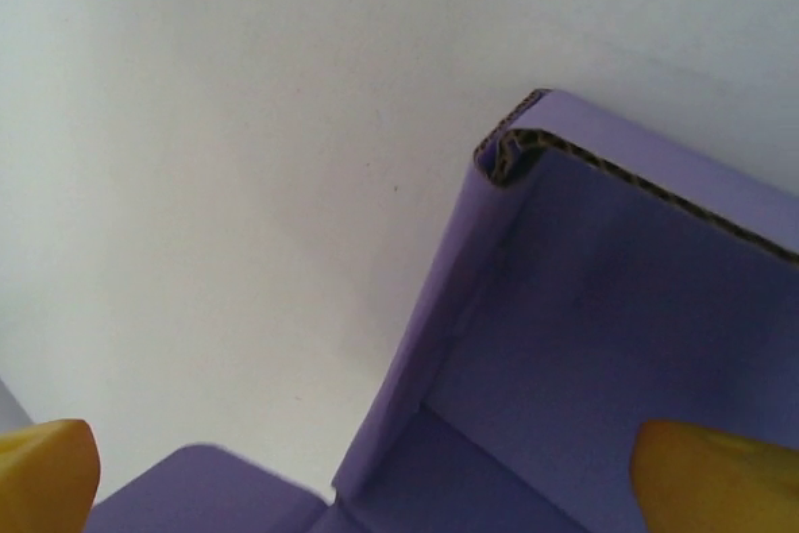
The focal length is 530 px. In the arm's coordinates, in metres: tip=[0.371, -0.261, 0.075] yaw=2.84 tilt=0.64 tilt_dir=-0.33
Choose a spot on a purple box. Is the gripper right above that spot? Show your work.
Purple box: at (612, 289)
Spot straight below the gripper: (503, 314)
Offset right in the picture ≈ 0.024 m
Offset up in the picture ≈ 0.015 m
Picture right, in the arm's axes = (cos(yaw), sin(yaw)) = (cos(2.84), sin(2.84)) = (-0.955, 0.297)
Picture up, in the arm's axes = (-sin(yaw), cos(yaw)) = (-0.297, -0.955)
Move = offset right × picture right + offset up × picture up = 0.024 × (-0.955, 0.297) + 0.015 × (-0.297, -0.955) = (-0.027, -0.007) m
New position = tip + move = (0.371, -0.261) + (-0.027, -0.007) = (0.344, -0.268) m
Length of the move = √((-0.027)² + (-0.007)²) = 0.028 m
Lined up (within 0.02 m)? 0.028 ≥ 0.02, so no
